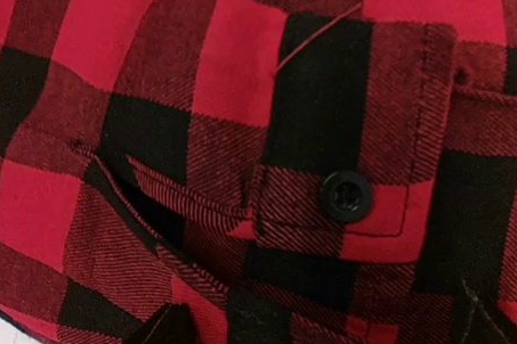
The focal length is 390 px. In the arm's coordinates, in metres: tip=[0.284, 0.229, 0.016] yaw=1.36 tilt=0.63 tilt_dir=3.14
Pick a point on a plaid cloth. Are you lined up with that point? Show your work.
Plaid cloth: at (200, 35)
Where the gripper would land, going straight down: (320, 325)
Error right in the image ≈ -0.031 m
Error up in the image ≈ 0.077 m
Image right, in the arm's axes = (cos(yaw), sin(yaw)) = (cos(1.36), sin(1.36)) = (0.209, 0.978)
Image up, in the arm's axes = (-sin(yaw), cos(yaw)) = (-0.978, 0.209)
Move = error right × image right + error up × image up = -0.031 × (0.209, 0.978) + 0.077 × (-0.978, 0.209) = (-0.082, -0.014) m
Target = tip + move = (0.284, 0.229) + (-0.082, -0.014) = (0.202, 0.215) m
Length of the move = √((-0.082)² + (-0.014)²) = 0.083 m
Lined up (within 0.02 m)? 0.083 ≥ 0.02, so no
